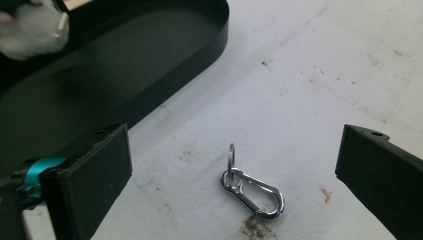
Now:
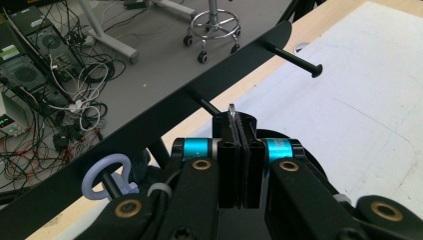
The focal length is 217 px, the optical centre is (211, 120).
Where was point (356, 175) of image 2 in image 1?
[266, 18]
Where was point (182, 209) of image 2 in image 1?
on the gripper
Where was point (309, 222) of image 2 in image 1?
on the gripper
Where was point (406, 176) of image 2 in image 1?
[315, 16]
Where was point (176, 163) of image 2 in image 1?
on the gripper
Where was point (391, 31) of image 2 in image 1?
out of view
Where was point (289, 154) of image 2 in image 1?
on the gripper
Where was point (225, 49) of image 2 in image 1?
hidden
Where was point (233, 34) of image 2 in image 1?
out of view
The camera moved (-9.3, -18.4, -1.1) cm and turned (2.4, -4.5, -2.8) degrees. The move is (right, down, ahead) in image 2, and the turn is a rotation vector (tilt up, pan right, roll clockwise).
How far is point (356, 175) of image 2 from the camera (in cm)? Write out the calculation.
Same point in image 1: (266, 18)
Lens distortion: small
Without the rotation = (266, 18) rotated by (-2.4, 4.5, 2.8) degrees = (288, 30)
Shift in y = 30 − 175 = -145 px
Pixels from centre = 30 − 120 = -90 px
Depth = (focal length × move down − pixels from centre × move ahead) ÷ shift = (217 × (-18.4) − (-90) × (-1.1)) ÷ (-145) = (-3992.8 − 99) ÷ (-145) = -4091.8 ÷ (-145) = 28.2 cm
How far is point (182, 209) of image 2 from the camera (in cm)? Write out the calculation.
Same point in image 1: it moves with the camera, so can't triangulate
Depth by eye ≈ 5.3 cm
